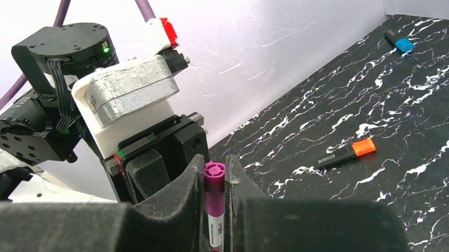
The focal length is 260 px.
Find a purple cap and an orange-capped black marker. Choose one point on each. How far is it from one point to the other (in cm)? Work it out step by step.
Purple cap: pixel (213, 168), depth ≈ 13.7 cm
Orange-capped black marker: pixel (361, 148), depth ≈ 45.8 cm
Gap across the image ≈ 24.7 cm
Depth gap = 45.8 − 13.7 = 32.1 cm
Total distance = √(gap across the image² + depth gap²) = √(24.7² + 32.1²) = 40.5 cm
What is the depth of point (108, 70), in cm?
12.4
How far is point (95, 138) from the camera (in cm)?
15.6
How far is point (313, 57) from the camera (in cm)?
72.3
